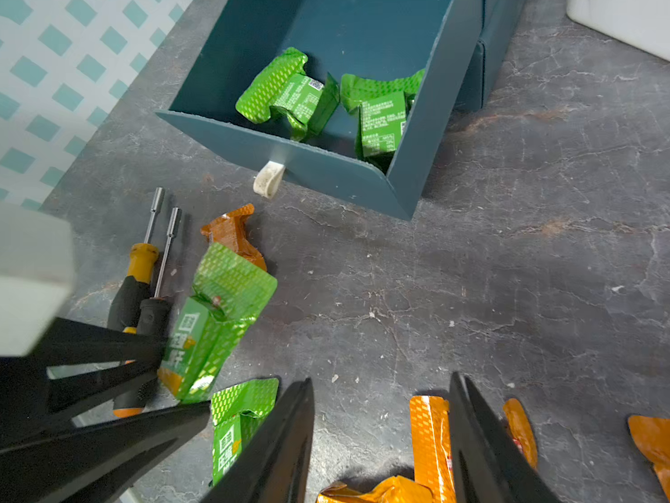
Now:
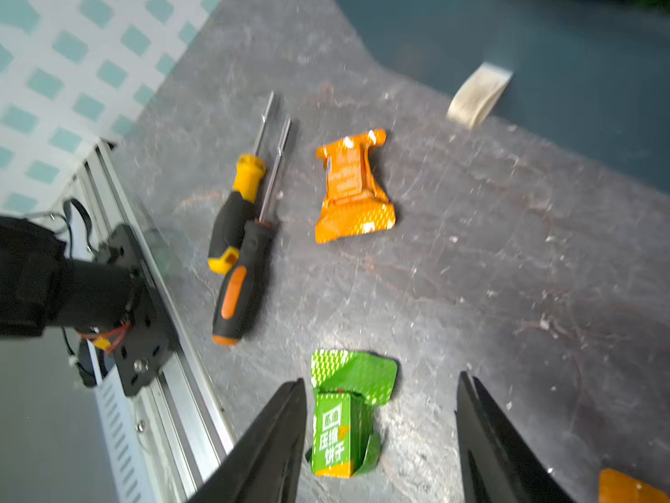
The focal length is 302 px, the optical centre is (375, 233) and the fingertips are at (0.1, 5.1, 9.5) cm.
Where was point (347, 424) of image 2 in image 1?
[238, 439]
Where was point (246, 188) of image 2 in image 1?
[140, 272]
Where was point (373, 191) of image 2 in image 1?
[247, 251]
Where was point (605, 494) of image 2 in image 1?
[413, 413]
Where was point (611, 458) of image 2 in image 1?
[418, 389]
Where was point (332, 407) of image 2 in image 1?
[227, 431]
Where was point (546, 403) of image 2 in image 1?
[379, 369]
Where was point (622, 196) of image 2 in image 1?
[404, 218]
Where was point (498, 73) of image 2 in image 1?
[277, 164]
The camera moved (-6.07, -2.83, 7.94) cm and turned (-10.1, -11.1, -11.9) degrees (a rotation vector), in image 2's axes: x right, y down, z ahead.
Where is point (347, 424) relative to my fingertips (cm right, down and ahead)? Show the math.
Match in image 1: (238, 439)
Lens distortion: small
Without the rotation = (238, 439) rotated by (10.1, 11.1, 11.9) degrees = (284, 337)
Parallax in y = 337 - 424 = -87 px
Pixels from centre = 337 - 233 = 104 px
Depth = (focal length * move down - pixels from centre * move ahead) / parallax = (302 * (-2.83) - 104 * 7.94) / (-87) = (-854.66 - 825.76) / (-87) = -1680.42 / (-87) = 19.3 cm
Right of the camera: about -1.8 cm
Down from the camera: about 11.4 cm
Offset = (right, down, depth) - fingertips = (-1.8, 11.4, 19.3) - (0.1, 5.1, 9.5) = (-1.9, 6.3, 9.8) cm
Would closing now pinch that exact spot? no
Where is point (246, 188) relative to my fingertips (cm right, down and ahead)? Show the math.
Match in image 1: (140, 272)
Lens distortion: small
Without the rotation = (140, 272) rotated by (10.1, 11.1, 11.9) degrees = (224, 179)
Parallax in x = 224 - 246 = -22 px
Pixels from centre = 224 - 375 = -151 px
Depth = (focal length * move right - pixels from centre * move ahead) / parallax = (302 * (-6.07) - (-151) * 7.94) / (-22) = (-1833.14 - (-1198.94)) / (-22) = -634.2 / (-22) = 28.8 cm
Right of the camera: about -12.4 cm
Down from the camera: about -3.9 cm
Offset = (right, down, depth) - fingertips = (-12.4, -3.9, 28.8) - (0.1, 5.1, 9.5) = (-12.5, -9.0, 19.3) cm
Would closing now pinch that exact spot? no
